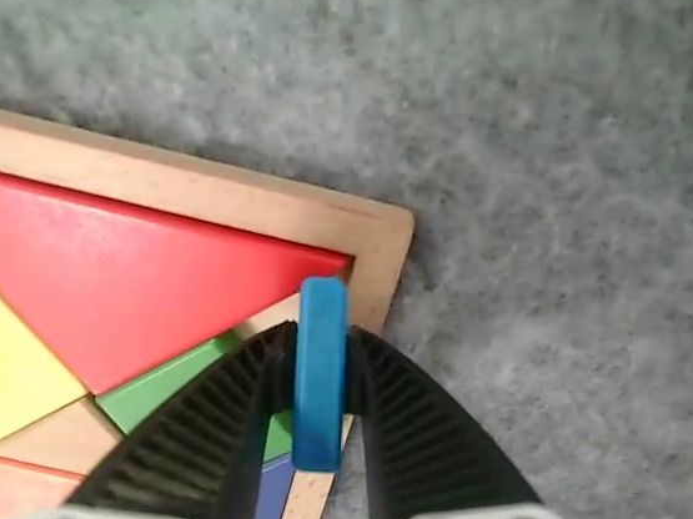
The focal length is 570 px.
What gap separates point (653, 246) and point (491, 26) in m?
0.06

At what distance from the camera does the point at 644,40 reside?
0.361ft

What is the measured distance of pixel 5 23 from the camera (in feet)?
0.36

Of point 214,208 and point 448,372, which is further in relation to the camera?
point 448,372

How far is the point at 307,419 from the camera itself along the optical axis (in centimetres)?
10.3

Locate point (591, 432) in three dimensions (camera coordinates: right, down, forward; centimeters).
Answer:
(6.3, 4.5, 15.0)

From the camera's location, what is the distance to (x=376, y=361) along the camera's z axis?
0.370ft

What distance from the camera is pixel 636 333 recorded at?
5.42 inches

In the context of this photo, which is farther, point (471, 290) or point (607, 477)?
point (607, 477)

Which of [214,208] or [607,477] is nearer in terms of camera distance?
[214,208]

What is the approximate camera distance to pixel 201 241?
4.60 inches

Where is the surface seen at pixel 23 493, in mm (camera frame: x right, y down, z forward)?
(-84, 61, 147)

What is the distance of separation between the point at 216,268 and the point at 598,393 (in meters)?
0.10

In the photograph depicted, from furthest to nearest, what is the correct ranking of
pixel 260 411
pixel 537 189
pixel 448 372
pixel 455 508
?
pixel 448 372, pixel 537 189, pixel 260 411, pixel 455 508

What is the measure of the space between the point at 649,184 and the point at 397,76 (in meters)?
0.06

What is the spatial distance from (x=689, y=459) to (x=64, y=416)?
16.0 cm

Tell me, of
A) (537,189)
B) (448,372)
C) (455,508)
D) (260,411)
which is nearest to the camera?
(455,508)

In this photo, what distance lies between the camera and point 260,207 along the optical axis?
0.12 metres

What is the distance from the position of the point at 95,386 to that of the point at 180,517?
0.07m

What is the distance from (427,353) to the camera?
14.1cm

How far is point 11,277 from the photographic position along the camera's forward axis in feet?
0.40

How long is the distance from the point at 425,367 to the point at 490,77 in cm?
7.0

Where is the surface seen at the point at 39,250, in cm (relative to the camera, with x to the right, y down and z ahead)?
(-6.4, -0.2, 11.8)
